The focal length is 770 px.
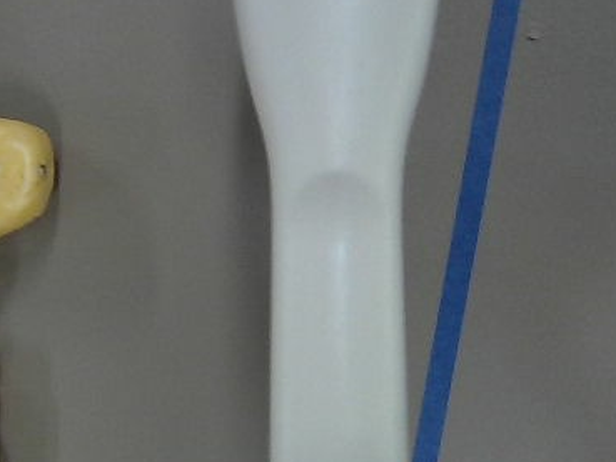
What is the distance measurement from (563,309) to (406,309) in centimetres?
6.1

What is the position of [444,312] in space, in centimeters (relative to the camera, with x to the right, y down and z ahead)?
(5.6, 3.3, 31.7)

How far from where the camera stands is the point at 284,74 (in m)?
0.158

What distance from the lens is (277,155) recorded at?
0.159 metres

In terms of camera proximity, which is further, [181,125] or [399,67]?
[181,125]

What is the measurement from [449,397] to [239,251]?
107mm

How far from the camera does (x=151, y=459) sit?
0.352m

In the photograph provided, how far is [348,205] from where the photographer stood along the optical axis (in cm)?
15.4

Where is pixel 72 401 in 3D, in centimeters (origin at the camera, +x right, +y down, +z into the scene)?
(-11.1, 8.0, 35.8)

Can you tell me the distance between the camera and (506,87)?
11.97 inches

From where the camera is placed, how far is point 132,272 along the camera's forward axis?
0.345 meters

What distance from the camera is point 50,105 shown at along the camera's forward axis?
0.345 m

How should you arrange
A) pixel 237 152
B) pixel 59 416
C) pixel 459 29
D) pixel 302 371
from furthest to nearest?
1. pixel 59 416
2. pixel 237 152
3. pixel 459 29
4. pixel 302 371

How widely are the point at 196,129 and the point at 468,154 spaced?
4.51 inches

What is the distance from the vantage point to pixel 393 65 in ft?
0.522

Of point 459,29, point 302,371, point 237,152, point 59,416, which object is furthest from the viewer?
point 59,416

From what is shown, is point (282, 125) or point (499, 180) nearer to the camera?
point (282, 125)

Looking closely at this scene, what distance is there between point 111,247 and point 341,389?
8.75 inches

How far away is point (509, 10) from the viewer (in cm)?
30.1

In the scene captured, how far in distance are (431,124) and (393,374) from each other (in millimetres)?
178

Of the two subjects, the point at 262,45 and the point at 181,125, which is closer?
the point at 262,45

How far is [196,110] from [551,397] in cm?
18.8

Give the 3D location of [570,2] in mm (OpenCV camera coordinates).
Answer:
(98, -86, 296)
